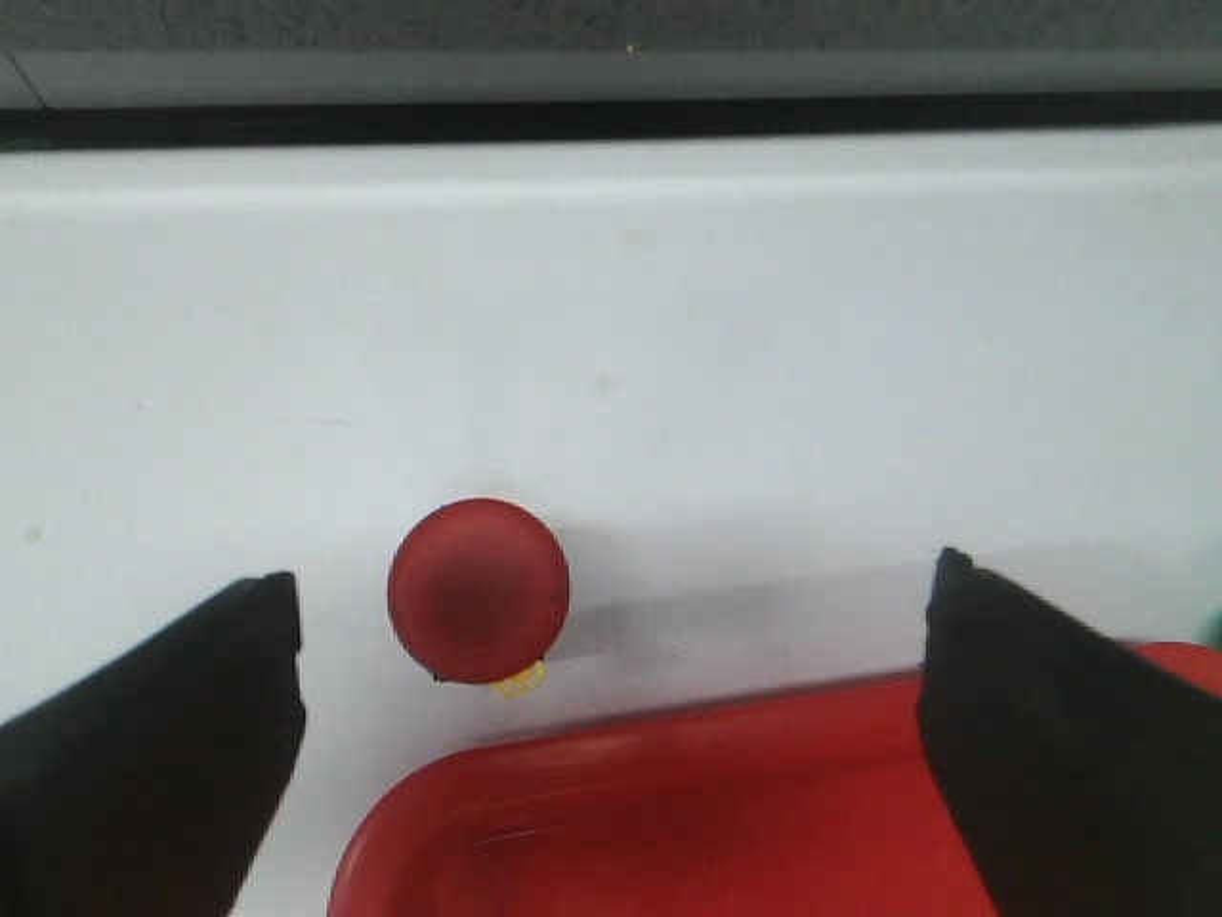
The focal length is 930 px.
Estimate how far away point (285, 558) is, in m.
0.265
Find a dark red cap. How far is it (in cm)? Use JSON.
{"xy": [478, 591], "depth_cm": 19.9}
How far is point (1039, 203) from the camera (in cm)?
33.9
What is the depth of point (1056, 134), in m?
0.348
